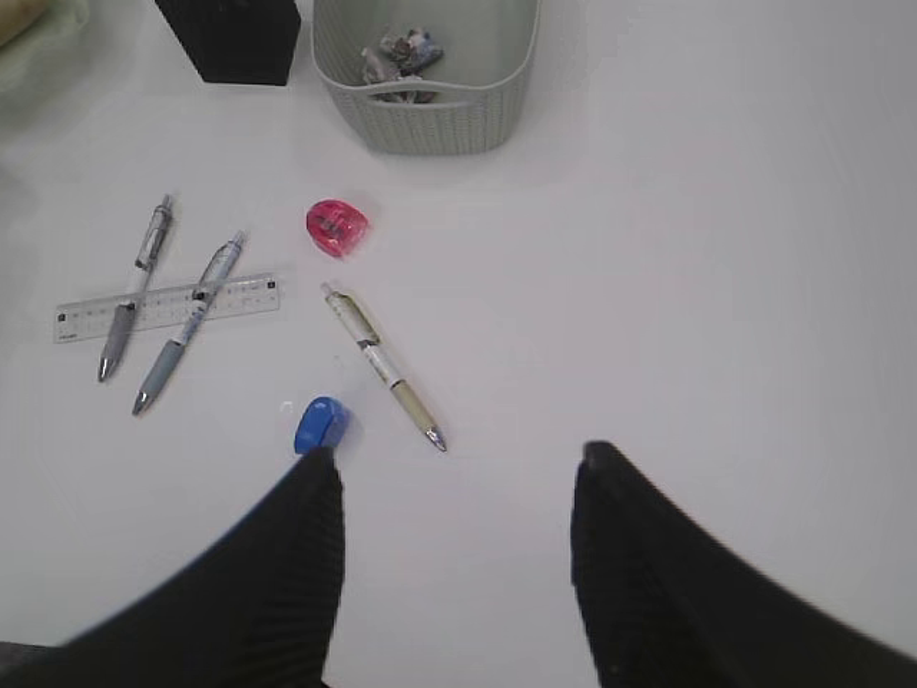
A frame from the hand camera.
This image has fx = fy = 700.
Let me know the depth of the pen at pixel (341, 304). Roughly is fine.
493 millimetres.

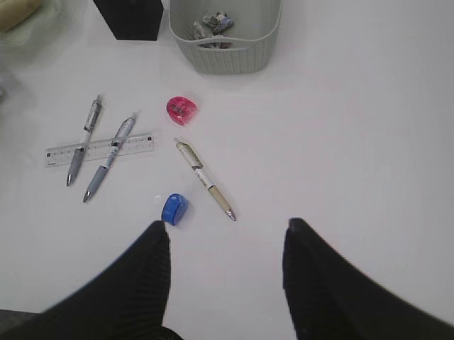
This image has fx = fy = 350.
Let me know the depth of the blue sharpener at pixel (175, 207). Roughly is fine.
437 millimetres.

